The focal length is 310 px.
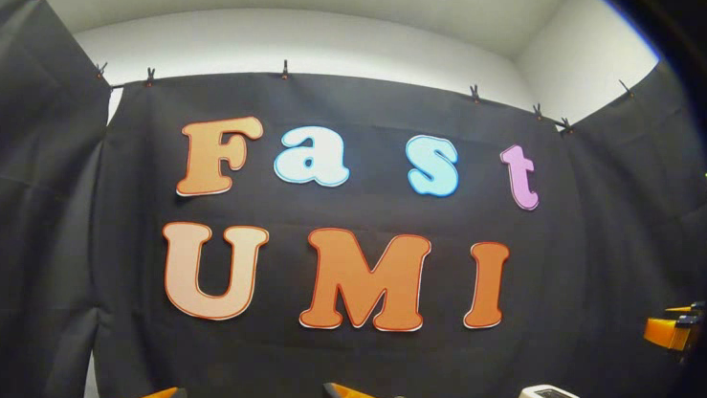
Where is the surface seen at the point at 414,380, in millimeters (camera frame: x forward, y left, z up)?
(723, -220, -558)

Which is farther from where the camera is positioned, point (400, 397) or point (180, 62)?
point (180, 62)

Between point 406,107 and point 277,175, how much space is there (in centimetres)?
55.9

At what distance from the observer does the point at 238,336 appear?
28.00 inches

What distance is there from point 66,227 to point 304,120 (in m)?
0.871

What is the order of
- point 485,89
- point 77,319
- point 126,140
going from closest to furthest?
point 77,319 → point 126,140 → point 485,89

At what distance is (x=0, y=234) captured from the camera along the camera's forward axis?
12.93 inches

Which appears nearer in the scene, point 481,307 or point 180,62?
point 481,307

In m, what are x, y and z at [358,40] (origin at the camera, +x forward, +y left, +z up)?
(1.353, -0.094, 0.894)

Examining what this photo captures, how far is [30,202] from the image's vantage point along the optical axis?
449mm

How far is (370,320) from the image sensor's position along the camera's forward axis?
77.5 centimetres

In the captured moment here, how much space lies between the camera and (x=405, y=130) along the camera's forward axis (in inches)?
40.79

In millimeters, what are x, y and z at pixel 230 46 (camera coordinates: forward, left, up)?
(1194, 498, 840)

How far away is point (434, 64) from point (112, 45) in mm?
1602

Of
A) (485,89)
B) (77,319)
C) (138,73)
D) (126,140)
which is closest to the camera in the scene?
(77,319)

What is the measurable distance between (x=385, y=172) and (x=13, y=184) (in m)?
1.052

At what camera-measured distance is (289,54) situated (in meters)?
1.256

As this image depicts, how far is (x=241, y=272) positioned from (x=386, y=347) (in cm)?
47.6

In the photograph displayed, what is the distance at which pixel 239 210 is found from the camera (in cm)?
84.4

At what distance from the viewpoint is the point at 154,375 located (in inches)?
25.68

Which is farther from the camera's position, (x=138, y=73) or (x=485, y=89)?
(x=485, y=89)

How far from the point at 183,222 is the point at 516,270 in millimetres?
1079

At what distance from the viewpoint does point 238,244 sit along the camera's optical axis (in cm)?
80.1
